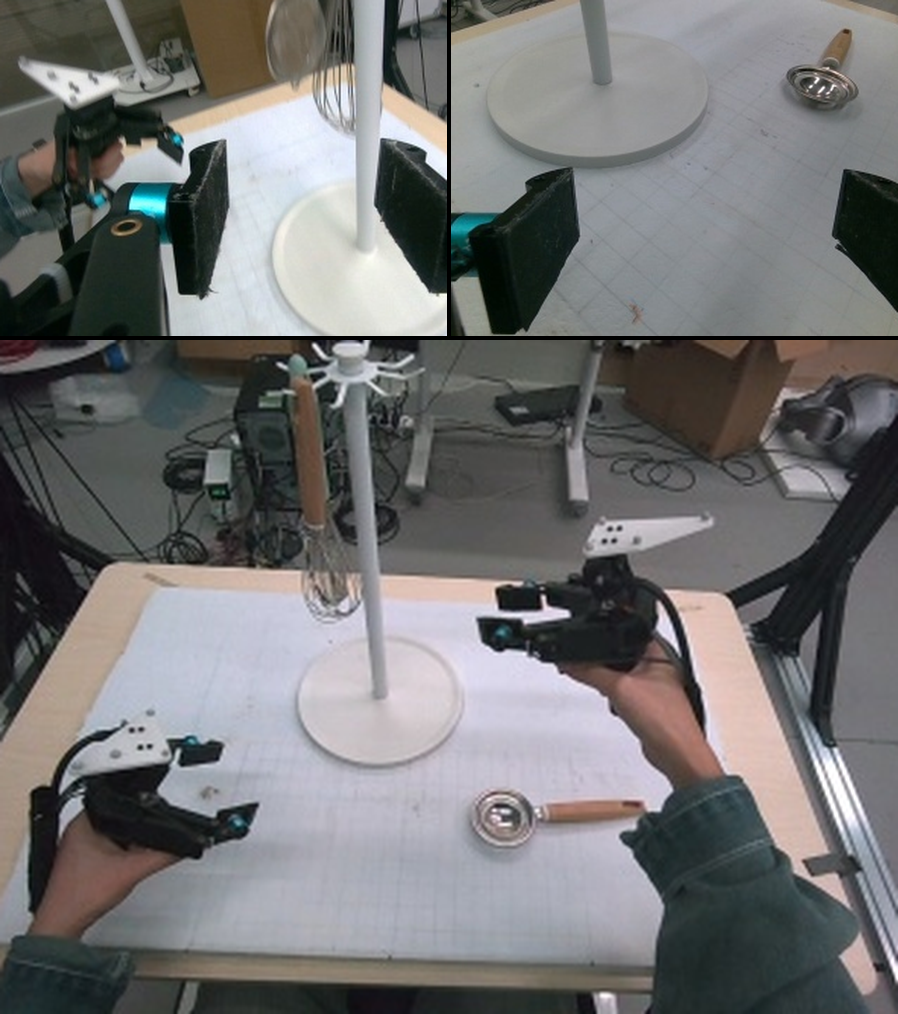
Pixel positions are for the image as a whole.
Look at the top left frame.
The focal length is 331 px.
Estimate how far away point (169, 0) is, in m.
2.283
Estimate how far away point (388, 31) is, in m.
1.403
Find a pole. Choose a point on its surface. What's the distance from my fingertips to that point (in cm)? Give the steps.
Where the fingertips would meet: pixel (295, 178), depth ≈ 11.2 cm
Pole: pixel (368, 108), depth ≈ 25.0 cm
Ahead = object depth - fingertip depth = 25.0 - 11.2 = 13.8 cm
Right of the fingertips ≈ 6.7 cm
Down from the fingertips ≈ -4.2 cm
Distance = √(ahead² + right² + down²) = √(13.8² + 6.7² + (-4.2)²) = 15.9 cm
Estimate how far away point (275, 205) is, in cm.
44.5
